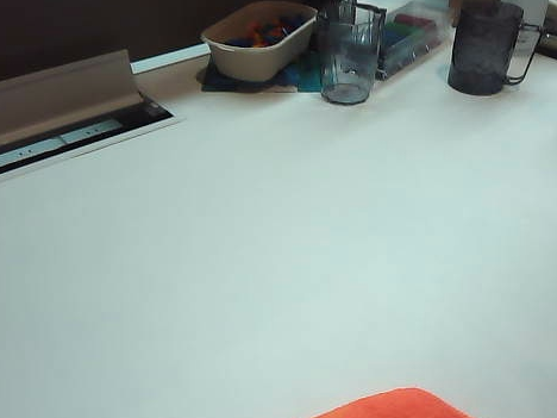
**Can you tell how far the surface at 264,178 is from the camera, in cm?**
55.9 cm

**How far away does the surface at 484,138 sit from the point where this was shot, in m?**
0.613 m

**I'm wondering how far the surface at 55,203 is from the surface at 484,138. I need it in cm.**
46.3 cm

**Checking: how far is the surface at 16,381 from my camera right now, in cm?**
36.9 cm

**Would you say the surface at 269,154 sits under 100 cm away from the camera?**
yes

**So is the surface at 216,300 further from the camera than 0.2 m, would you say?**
yes

